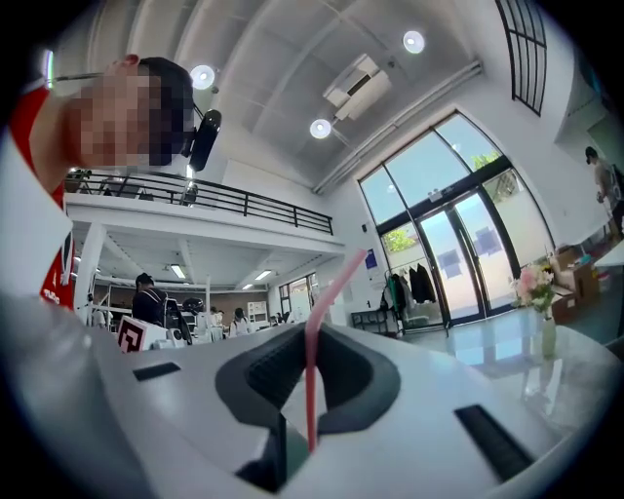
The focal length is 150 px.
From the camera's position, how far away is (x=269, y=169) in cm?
393.0

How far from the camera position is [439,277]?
2474 mm

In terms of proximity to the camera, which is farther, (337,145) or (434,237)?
(337,145)

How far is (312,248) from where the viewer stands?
11.538 feet

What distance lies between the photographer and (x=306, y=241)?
348.5 centimetres

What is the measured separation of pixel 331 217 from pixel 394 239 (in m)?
2.051

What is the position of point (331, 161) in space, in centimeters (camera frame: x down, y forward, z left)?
(-315.3, 473.9, -62.2)

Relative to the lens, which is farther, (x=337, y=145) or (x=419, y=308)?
(x=337, y=145)

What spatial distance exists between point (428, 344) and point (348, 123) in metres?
5.687

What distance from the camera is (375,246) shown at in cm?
342.3

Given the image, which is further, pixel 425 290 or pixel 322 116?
pixel 322 116

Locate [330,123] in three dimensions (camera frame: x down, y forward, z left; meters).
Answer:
(-3.428, 3.243, -0.421)

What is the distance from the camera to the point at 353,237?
13.017 ft

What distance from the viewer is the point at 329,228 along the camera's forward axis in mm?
4539

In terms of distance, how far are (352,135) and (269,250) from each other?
170.79 inches

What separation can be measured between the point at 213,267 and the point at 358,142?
585.3cm

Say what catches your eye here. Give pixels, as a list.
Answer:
- straw (327, 302)

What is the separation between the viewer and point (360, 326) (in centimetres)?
331.3
